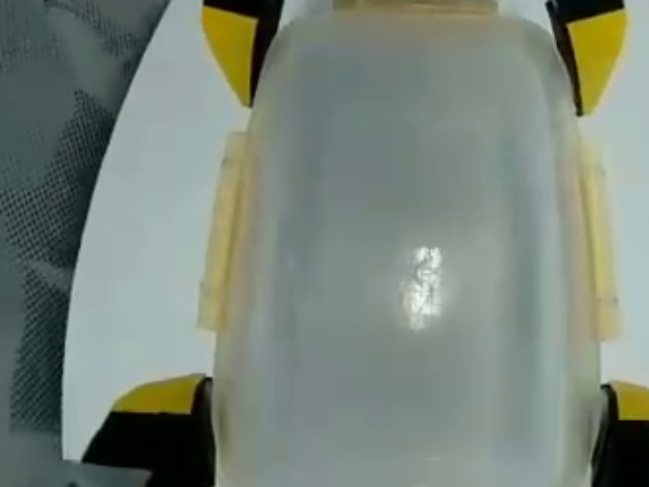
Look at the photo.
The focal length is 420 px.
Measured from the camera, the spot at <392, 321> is 13 centimeters away.
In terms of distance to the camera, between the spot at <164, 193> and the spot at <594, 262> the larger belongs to the spot at <164, 193>.
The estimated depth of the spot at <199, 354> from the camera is 19 centimeters.
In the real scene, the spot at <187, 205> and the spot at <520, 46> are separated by 18 centimeters, point to point.
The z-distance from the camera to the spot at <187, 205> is 21 centimeters.
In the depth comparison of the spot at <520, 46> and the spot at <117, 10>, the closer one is the spot at <520, 46>.
